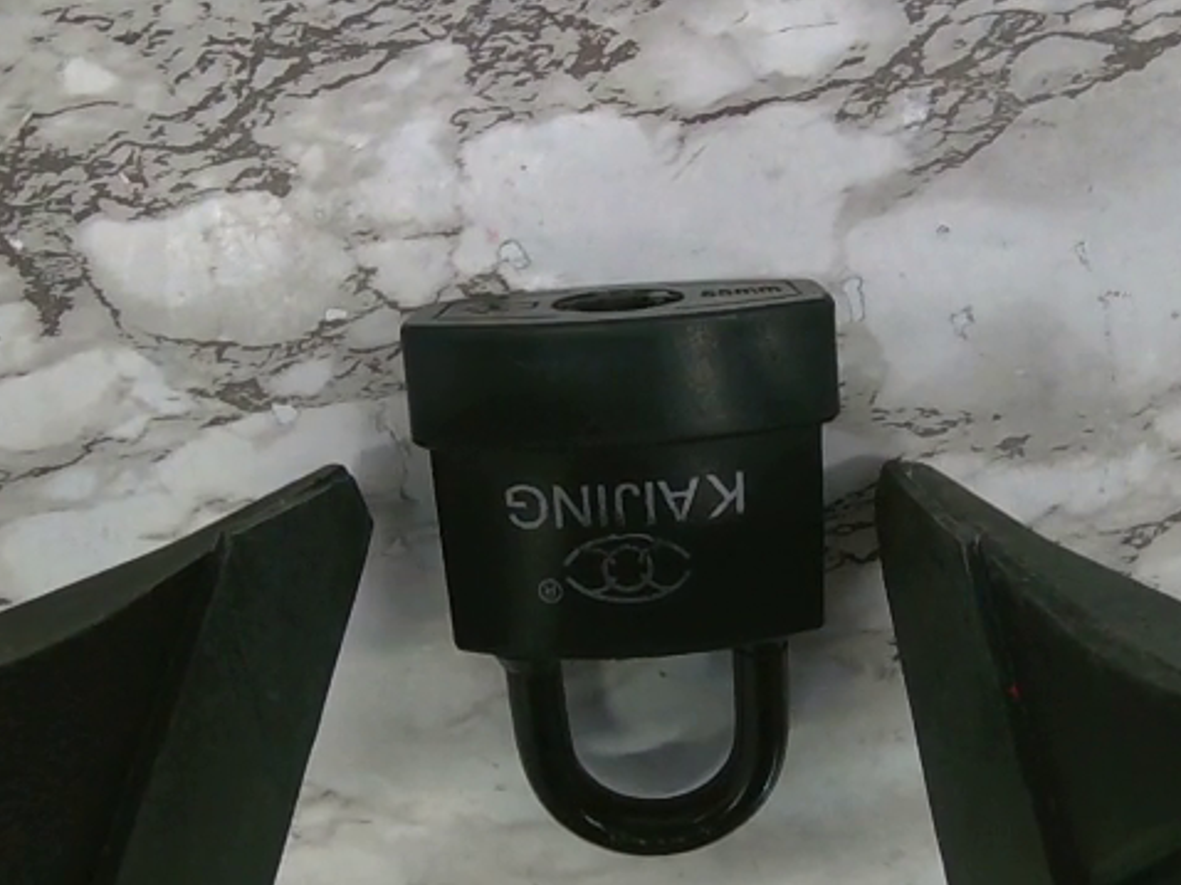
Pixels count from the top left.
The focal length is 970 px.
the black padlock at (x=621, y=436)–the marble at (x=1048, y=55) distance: 9 centimetres
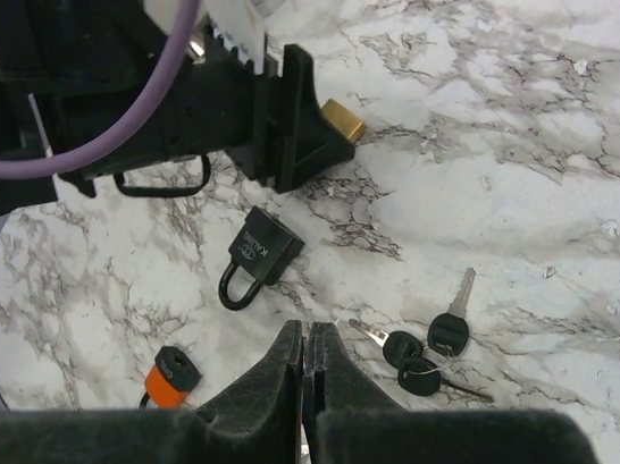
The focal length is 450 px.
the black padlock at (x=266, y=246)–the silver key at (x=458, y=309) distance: 16 centimetres
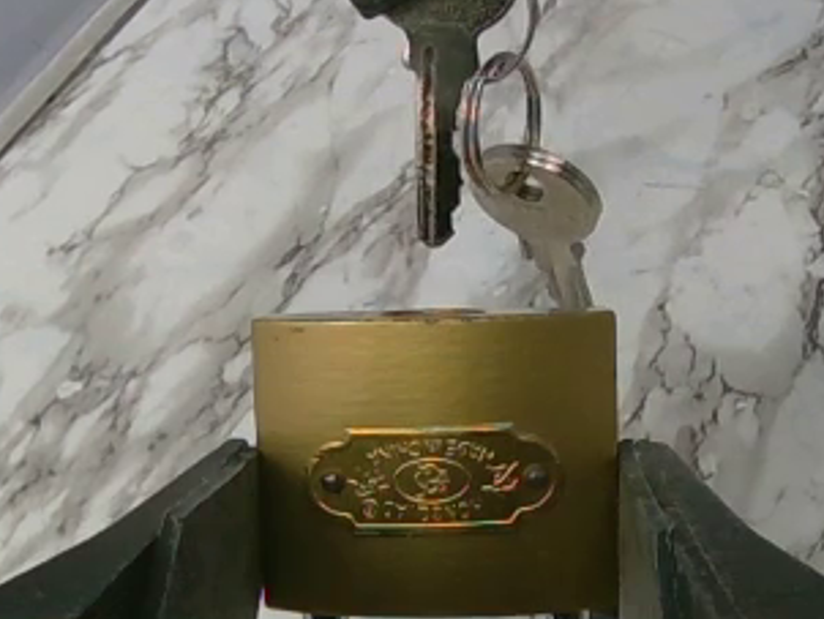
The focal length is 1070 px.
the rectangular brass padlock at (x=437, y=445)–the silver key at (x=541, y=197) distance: 4 centimetres
